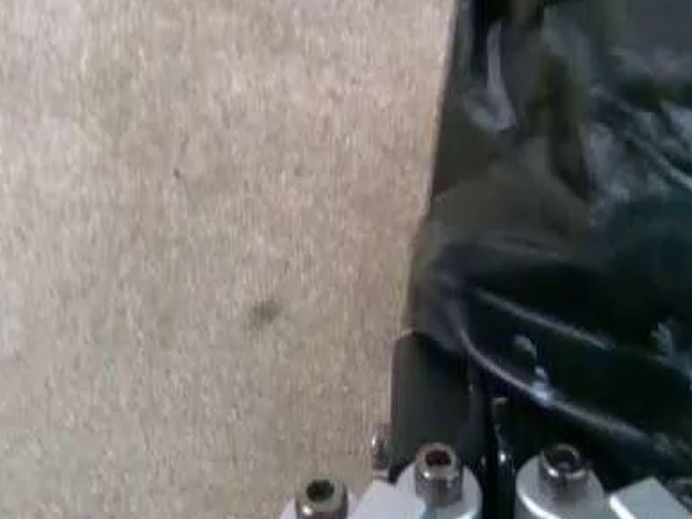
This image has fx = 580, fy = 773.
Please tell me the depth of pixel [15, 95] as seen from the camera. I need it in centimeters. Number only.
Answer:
37.8
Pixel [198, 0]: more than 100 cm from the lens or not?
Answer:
No
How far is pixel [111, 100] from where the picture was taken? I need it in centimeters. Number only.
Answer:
39.0
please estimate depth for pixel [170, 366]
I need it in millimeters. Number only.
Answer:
324
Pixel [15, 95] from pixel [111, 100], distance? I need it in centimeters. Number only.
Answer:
5.3
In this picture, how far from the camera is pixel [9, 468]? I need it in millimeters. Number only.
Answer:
289
